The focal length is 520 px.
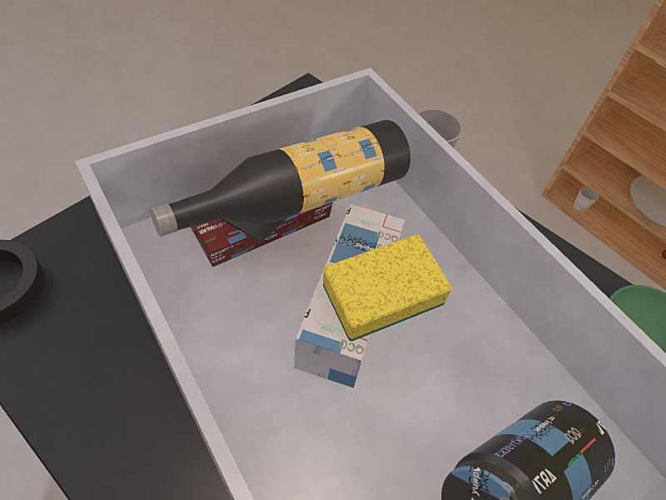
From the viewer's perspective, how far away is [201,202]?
53.0 cm

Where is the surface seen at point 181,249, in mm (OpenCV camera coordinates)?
(-193, -1, 656)

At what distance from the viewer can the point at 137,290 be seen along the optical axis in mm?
483

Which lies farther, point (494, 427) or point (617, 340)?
point (494, 427)

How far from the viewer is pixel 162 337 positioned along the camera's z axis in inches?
18.02

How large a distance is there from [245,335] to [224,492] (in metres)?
0.165

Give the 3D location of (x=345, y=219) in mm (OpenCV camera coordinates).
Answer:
(15, -36, 612)

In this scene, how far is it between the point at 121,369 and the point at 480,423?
0.392 meters

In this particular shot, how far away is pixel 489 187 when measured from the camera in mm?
600

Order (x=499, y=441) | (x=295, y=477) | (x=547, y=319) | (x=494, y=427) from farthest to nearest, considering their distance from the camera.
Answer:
1. (x=547, y=319)
2. (x=494, y=427)
3. (x=295, y=477)
4. (x=499, y=441)

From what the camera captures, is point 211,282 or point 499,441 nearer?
point 499,441

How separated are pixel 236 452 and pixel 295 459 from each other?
0.059 meters

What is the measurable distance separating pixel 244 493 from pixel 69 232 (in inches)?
17.11

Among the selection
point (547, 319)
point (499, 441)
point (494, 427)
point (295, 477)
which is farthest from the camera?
point (547, 319)

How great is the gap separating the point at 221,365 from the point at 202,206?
17.7 centimetres

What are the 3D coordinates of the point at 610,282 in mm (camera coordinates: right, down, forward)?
(367, 43, 684)

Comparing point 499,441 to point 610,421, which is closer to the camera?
point 499,441

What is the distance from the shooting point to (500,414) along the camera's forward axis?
0.562m

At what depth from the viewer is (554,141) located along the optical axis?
2.298 metres

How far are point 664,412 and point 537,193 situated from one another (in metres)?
1.715

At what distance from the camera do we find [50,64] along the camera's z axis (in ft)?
7.640

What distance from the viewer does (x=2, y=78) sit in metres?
2.246

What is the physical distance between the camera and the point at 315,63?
2495 millimetres
